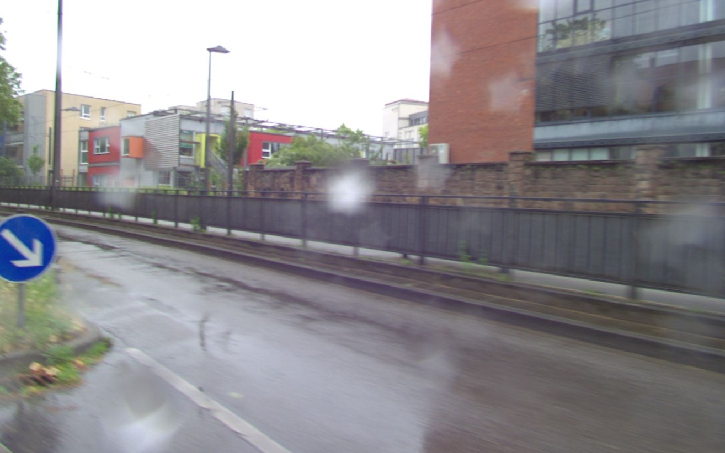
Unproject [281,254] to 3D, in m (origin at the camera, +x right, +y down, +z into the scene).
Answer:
(-1.39, 0.47, 9.28)

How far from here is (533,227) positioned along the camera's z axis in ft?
22.3

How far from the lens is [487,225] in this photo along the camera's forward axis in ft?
23.6

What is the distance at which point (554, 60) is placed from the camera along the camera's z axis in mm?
23762

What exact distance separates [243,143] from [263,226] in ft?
72.5

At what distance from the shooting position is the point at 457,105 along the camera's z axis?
2714 cm

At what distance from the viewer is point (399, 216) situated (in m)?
8.43

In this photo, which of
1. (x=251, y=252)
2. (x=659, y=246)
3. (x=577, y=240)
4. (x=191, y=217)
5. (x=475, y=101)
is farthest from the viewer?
(x=475, y=101)

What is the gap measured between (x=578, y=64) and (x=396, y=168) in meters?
8.86

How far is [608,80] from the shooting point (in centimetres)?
2245

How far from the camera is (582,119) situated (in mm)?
23244

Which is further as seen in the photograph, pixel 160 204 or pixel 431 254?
pixel 160 204

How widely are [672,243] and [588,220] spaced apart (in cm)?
82

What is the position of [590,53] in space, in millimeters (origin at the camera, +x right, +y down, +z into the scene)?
(9095, -6792, 22796)

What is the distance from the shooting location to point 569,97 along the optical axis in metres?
23.4

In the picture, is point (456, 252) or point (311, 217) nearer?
point (456, 252)

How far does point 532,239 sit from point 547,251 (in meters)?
0.21

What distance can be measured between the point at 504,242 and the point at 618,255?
1.33 metres

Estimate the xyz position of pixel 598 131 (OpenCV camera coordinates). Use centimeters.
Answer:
(931, -369, 2278)

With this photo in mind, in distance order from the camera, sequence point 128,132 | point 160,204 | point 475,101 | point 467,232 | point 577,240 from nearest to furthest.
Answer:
point 577,240, point 467,232, point 160,204, point 475,101, point 128,132

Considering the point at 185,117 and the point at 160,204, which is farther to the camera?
the point at 185,117

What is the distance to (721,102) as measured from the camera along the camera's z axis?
20.1 metres

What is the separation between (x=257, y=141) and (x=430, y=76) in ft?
86.9
